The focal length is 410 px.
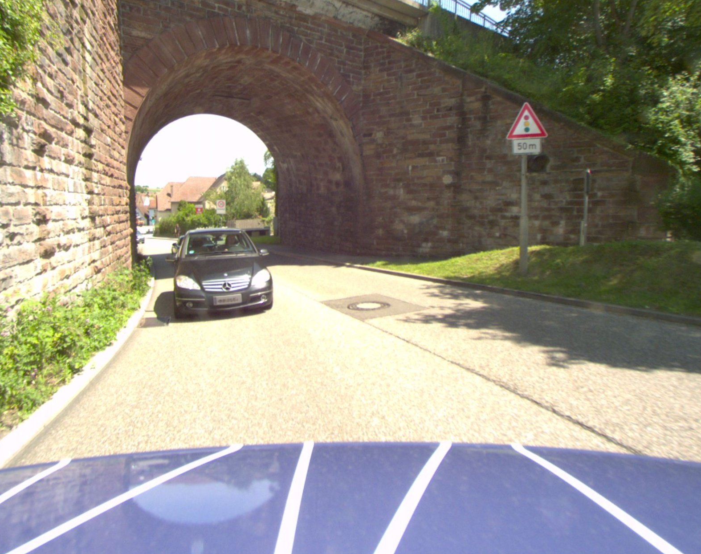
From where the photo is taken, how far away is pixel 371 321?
23.6 feet

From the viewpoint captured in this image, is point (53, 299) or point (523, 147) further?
point (523, 147)

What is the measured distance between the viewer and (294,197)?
21.5 m

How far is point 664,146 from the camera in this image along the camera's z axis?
1122 centimetres

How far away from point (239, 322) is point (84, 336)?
8.94 ft

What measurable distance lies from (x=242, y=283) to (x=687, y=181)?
11829 millimetres

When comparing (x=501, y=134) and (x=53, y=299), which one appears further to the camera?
(x=501, y=134)

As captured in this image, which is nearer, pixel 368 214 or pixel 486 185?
pixel 486 185

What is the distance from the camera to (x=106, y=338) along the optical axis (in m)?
5.15

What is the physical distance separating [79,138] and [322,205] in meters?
12.7

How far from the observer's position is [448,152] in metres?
13.4

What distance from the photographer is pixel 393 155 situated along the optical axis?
14.2 meters

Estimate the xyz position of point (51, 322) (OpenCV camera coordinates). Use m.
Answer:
(-3.77, 0.57, 4.80)

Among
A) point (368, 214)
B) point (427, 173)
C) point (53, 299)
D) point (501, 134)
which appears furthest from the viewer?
point (368, 214)

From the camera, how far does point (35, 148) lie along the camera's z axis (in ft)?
14.3

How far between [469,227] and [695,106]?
20.7 feet

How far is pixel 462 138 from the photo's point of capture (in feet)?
42.8

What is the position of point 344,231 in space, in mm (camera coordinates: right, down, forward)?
(-308, -1853, 16361)

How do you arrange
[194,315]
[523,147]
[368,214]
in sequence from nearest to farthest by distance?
[194,315]
[523,147]
[368,214]

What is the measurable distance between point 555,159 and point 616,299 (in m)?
6.43

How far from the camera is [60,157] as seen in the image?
203 inches

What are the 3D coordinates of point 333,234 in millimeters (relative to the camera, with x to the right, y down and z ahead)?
(-828, -1839, 17372)

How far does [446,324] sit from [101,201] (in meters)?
6.80
